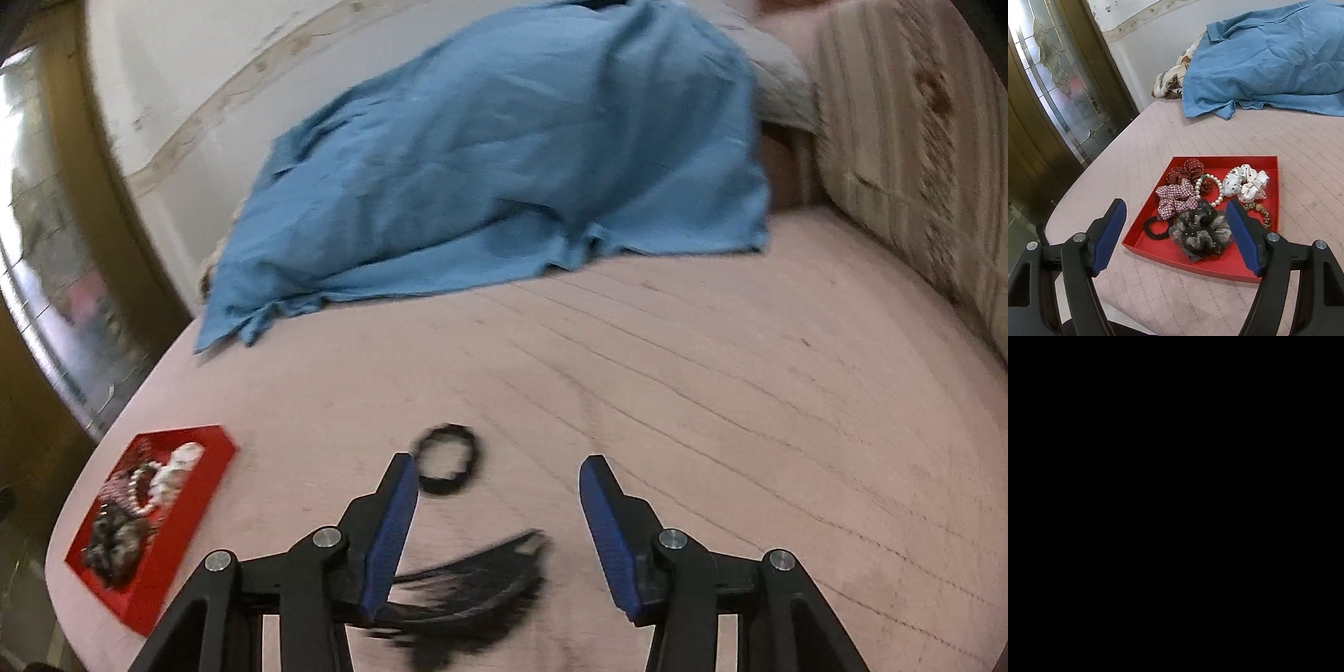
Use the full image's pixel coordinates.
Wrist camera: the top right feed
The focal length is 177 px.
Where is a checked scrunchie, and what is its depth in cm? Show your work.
Position in the image: (1177, 198)
Endpoints: (1158, 204), (1194, 190)
Apparent span = √((1194 - 1158)² + (204 - 190)²) = 39 px
True span ≈ 7.3 cm
Depth = focal length × true span / apparent span = 177 × 7.3 / 39 = 33.1 cm
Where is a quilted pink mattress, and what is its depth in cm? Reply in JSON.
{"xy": [1322, 140], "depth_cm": 33.2}
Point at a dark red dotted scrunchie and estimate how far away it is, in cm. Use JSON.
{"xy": [1187, 172], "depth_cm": 37.4}
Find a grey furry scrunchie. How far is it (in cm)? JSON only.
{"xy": [1201, 232], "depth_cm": 23.5}
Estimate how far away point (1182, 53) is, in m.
0.848
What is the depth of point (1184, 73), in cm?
72.8
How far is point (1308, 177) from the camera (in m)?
0.282
